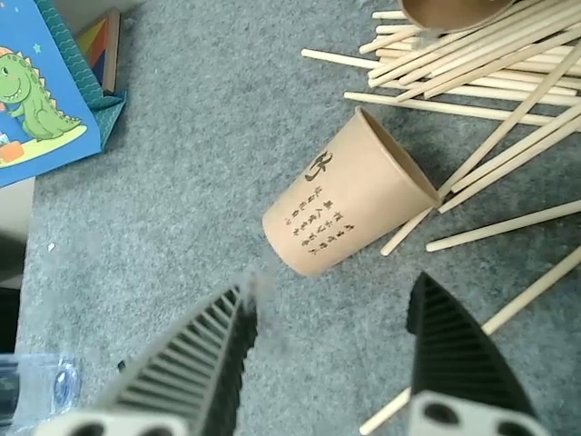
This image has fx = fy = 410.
**What is the distance between the camera and the point at 223,369? Answer in a sentence.**
Relative to the camera, the point at 223,369 sits at a depth of 91 mm.

**Please tell me whether the point at 262,266 or the blue dinosaur-print box at 37,91 is farther from the camera. Answer in a sentence.**
Measured from the camera, the farther of the point at 262,266 and the blue dinosaur-print box at 37,91 is the blue dinosaur-print box at 37,91.

**Please determine whether the point at 192,119 is closer to the camera than the point at 471,403. (yes/no)**
no

**Tell me the distance from the viewpoint to the point at 110,302. Answer in a sentence.**
The point at 110,302 sits 379 mm from the camera.

**Tell me the distance between the camera and the point at 170,60. Answer in a sentence.**
The estimated depth of the point at 170,60 from the camera is 429 mm.

**Please tell me the depth of the point at 133,384 as seen from the camera. Answer in a sentence.**
From the viewpoint of this photo, the point at 133,384 is 86 mm away.

